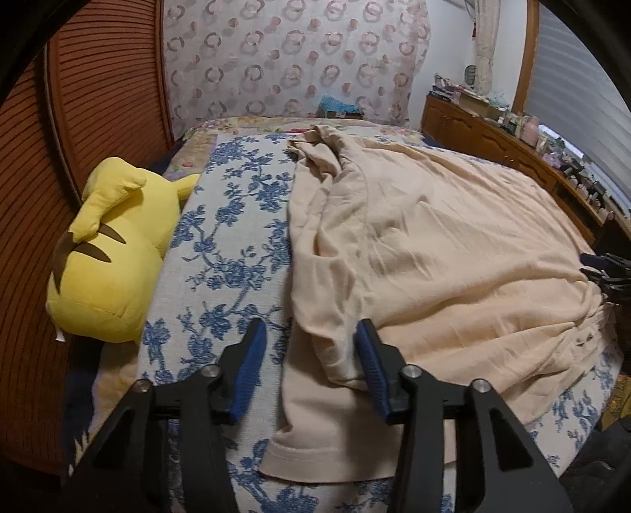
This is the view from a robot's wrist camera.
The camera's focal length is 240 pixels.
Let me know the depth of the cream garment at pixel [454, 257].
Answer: 0.155 m
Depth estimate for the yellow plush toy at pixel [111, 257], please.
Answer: 0.279 m
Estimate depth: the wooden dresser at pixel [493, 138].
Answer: 1.169 m
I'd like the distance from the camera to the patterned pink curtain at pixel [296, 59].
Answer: 1.411 m
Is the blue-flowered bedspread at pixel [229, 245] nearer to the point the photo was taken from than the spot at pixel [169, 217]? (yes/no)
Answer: yes
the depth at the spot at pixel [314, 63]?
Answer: 1.457 m
